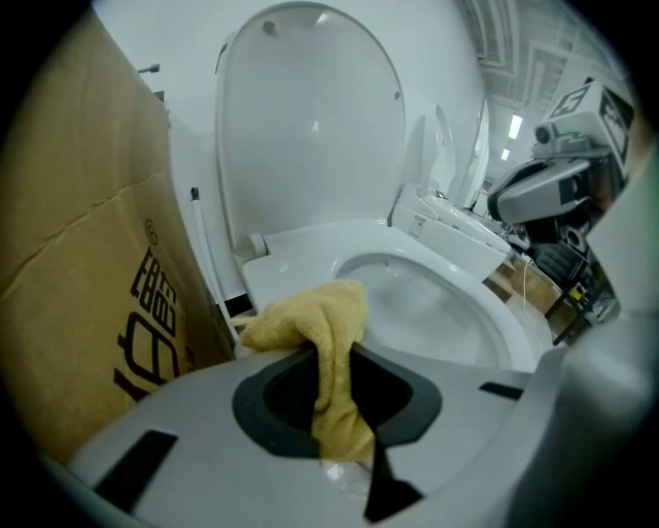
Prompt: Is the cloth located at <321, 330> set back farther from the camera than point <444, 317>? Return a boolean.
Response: false

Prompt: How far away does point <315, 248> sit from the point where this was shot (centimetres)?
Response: 22.7 centimetres

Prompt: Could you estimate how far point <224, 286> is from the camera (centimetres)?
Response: 45.5 centimetres

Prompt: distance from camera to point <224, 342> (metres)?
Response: 0.337 metres

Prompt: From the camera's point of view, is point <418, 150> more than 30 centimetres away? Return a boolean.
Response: true

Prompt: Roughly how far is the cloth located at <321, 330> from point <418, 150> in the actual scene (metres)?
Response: 1.039 metres

